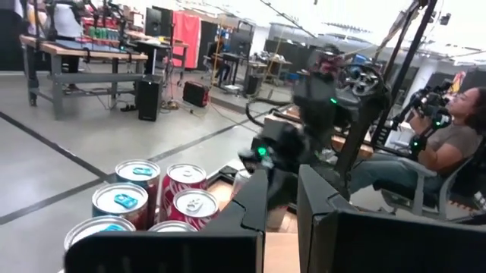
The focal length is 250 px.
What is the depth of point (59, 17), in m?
2.77
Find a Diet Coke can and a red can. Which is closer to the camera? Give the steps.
Diet Coke can: at (171, 226), depth ≈ 24.9 cm
Red can: at (184, 177), depth ≈ 33.9 cm
Compare the depths: 24.9 < 33.9
Answer: Diet Coke can
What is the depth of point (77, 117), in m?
3.04
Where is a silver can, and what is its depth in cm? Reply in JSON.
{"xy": [120, 198], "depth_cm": 25.3}
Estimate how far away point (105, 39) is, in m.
3.11
